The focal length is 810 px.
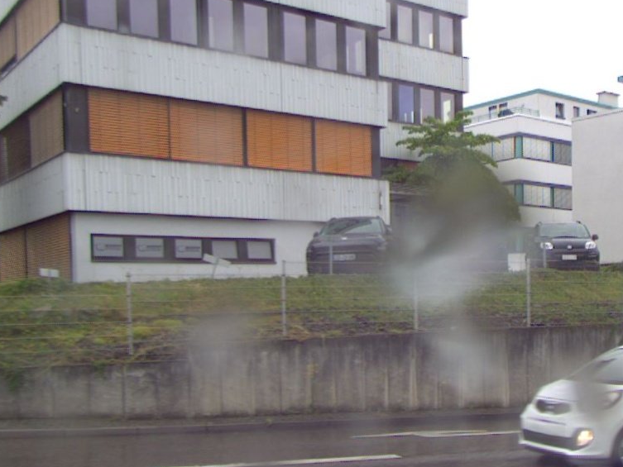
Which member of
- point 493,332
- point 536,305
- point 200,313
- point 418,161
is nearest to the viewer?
point 200,313

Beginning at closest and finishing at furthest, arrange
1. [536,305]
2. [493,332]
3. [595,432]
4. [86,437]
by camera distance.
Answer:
[595,432] → [86,437] → [493,332] → [536,305]

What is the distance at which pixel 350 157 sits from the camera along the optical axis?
2723cm

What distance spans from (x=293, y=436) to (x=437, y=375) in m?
2.92

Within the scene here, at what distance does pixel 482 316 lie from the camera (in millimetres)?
15308

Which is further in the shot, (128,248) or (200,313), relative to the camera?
(128,248)

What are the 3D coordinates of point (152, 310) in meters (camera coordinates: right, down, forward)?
(-2.70, 1.28, 14.26)

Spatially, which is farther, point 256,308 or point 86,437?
point 256,308

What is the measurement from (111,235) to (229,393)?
10.9 m

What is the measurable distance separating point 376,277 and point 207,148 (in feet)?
30.4

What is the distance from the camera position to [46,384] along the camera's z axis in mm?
12441

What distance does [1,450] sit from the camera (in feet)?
39.9

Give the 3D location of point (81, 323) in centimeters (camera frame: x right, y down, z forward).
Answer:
(-376, 146, 1380)

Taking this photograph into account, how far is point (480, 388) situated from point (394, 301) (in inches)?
93.3

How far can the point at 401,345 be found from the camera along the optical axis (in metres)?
14.4

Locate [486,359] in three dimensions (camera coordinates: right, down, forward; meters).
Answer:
(3.32, 2.27, 15.02)

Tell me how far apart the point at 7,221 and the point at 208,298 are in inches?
567

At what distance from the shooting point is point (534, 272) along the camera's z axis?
18427mm

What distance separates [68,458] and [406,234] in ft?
70.6

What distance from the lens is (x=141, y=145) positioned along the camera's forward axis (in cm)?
2349

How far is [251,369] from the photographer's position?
13.4 metres

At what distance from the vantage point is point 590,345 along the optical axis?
15980mm

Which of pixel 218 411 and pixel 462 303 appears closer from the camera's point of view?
pixel 218 411
